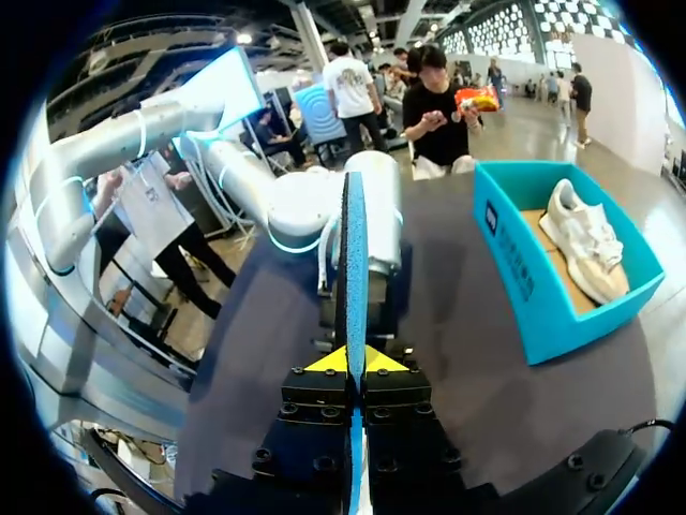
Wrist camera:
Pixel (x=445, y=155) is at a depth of 107 centimeters.
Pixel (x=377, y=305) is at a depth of 25 centimeters.
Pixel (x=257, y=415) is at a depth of 29 centimeters.
